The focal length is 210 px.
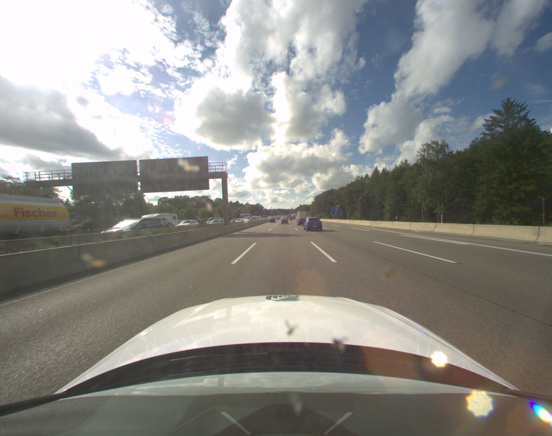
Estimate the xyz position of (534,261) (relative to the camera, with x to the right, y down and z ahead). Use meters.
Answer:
(8.00, 1.39, 6.50)

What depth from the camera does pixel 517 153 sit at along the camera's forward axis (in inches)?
1416

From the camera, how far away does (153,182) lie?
83.2 feet

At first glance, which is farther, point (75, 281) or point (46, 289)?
point (75, 281)

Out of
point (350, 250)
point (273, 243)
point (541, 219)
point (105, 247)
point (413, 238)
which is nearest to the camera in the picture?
point (105, 247)

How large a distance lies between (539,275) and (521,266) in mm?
1115

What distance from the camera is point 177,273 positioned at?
586 centimetres

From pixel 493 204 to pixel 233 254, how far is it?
52047mm

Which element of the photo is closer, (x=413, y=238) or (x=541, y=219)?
(x=413, y=238)

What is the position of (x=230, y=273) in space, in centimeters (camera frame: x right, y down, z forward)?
(-142, 158, 588)

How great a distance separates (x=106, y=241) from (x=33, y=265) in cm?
220

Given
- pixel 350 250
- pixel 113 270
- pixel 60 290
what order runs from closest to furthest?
pixel 60 290 → pixel 113 270 → pixel 350 250

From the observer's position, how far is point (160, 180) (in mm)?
25678

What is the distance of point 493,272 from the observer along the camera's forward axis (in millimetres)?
5358

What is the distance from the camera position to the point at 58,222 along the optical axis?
15.3 meters

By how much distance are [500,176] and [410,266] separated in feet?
155

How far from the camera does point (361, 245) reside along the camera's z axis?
10.5m

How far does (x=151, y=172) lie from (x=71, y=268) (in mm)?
22534

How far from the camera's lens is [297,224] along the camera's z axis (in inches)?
1660

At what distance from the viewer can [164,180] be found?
1009 inches

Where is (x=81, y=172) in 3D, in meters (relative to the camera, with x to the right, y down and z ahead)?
(-25.98, -5.75, 27.05)

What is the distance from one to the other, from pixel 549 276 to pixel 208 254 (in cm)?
1039

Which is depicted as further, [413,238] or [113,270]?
[413,238]
